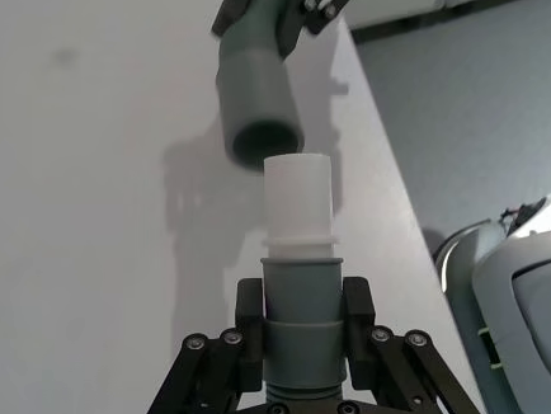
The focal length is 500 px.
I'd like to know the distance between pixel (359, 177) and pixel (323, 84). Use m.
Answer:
0.070
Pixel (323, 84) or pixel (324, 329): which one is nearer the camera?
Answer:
pixel (324, 329)
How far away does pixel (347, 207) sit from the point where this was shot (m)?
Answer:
0.293
